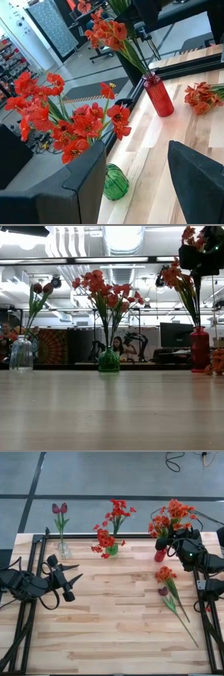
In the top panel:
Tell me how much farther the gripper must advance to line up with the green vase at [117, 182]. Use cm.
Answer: 26.8 cm.
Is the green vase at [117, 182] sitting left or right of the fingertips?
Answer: Left.
